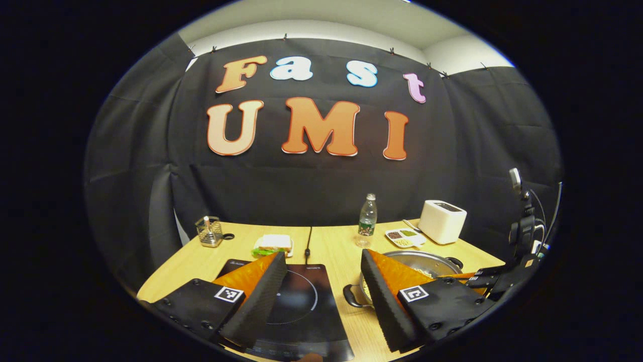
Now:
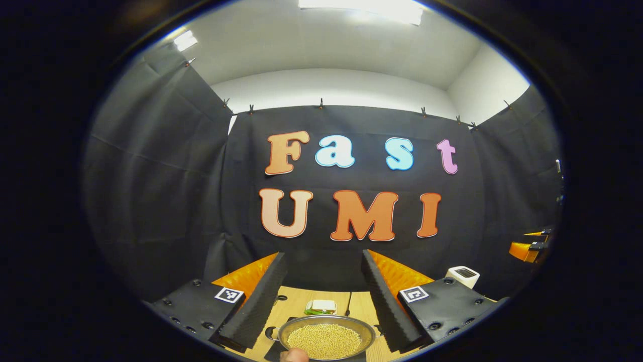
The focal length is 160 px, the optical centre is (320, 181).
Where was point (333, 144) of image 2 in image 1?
[291, 62]
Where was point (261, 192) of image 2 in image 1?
[209, 110]
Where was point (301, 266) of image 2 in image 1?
[250, 191]
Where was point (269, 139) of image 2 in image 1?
[225, 65]
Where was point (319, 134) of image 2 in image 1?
[278, 57]
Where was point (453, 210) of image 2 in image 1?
[423, 138]
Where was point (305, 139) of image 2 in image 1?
[262, 61]
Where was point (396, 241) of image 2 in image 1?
[359, 158]
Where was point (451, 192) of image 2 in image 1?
[419, 118]
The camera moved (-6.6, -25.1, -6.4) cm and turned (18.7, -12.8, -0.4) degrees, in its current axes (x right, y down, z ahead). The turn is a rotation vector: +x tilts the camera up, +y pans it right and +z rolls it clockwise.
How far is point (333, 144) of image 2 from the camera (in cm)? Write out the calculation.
In image 1: (291, 62)
Lens distortion: too large to triangulate
Depth by eye ≈ 92.7 cm
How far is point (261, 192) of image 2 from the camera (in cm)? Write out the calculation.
In image 1: (209, 110)
Lens distortion: too large to triangulate
Depth by eye ≈ 88.8 cm
